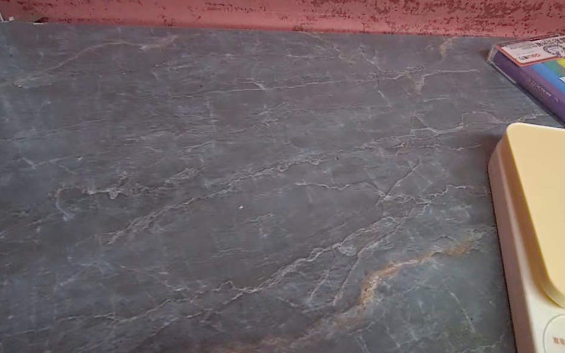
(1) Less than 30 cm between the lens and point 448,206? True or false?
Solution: True.
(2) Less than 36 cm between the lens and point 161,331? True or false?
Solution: True.
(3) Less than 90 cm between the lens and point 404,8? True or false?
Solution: True.
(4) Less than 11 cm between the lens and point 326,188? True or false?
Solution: False.
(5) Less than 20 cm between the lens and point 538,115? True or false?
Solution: False.
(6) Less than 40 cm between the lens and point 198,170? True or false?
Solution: True.
